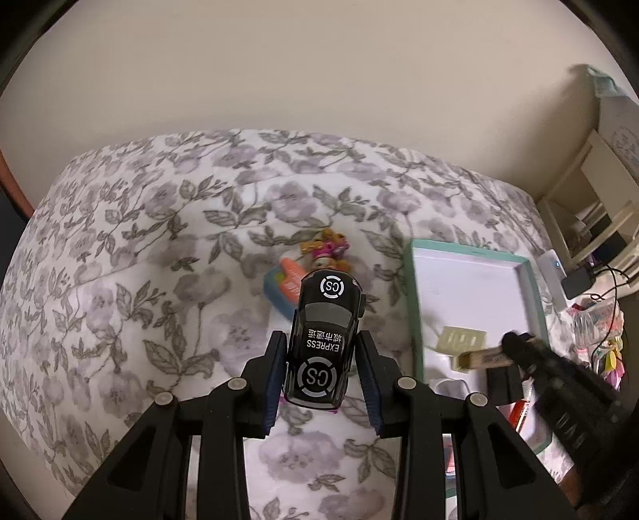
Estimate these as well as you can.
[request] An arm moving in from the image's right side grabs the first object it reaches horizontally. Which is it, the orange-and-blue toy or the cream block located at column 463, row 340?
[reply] The cream block
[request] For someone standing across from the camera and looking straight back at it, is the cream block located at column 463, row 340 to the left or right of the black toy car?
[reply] Left
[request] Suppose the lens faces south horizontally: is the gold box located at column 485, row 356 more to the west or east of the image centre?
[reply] West
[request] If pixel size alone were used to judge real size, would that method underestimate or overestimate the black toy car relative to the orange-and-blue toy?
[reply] Overestimate
